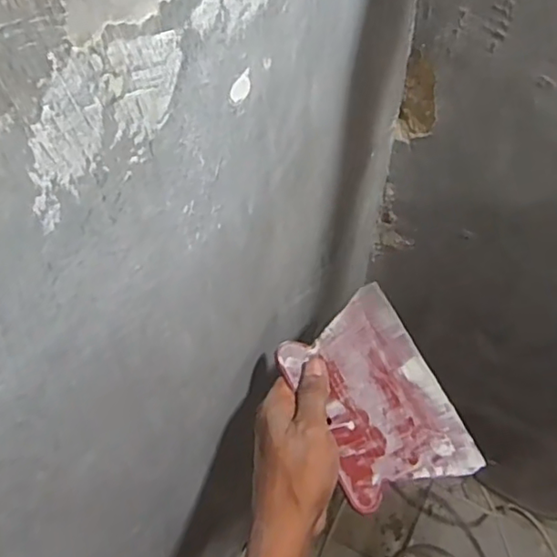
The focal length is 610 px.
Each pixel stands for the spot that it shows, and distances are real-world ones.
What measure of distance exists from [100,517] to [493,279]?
20.29 inches

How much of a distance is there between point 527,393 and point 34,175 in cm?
86.7

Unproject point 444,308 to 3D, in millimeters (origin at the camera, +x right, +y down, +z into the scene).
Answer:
(229, 41, 823)

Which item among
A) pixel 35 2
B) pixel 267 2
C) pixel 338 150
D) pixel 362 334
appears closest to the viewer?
pixel 35 2

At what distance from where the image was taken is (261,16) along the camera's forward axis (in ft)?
0.82

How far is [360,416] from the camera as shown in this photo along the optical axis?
1.570ft

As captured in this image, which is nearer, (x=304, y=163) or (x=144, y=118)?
(x=144, y=118)

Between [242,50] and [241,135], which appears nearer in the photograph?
[242,50]

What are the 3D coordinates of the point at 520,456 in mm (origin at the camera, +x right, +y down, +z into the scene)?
(464, 338, 1146)

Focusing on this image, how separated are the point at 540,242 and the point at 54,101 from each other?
1.793 feet

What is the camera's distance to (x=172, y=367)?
34.5 centimetres

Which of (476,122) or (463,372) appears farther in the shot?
(463,372)

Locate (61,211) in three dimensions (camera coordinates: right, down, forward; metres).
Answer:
(-0.067, -0.021, 0.195)

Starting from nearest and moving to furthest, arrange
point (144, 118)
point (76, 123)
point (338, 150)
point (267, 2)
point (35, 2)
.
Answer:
point (35, 2), point (76, 123), point (144, 118), point (267, 2), point (338, 150)

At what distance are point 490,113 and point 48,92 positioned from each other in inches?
16.85

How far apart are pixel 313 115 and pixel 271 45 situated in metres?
0.10

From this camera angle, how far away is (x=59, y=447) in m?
0.27

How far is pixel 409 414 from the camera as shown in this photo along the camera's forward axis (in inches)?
19.35

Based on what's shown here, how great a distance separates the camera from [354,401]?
1.583 feet

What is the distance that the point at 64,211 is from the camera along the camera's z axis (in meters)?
0.20

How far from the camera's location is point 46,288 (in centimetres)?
20.8

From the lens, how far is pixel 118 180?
21.3 centimetres

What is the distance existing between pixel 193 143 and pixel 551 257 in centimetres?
48.3
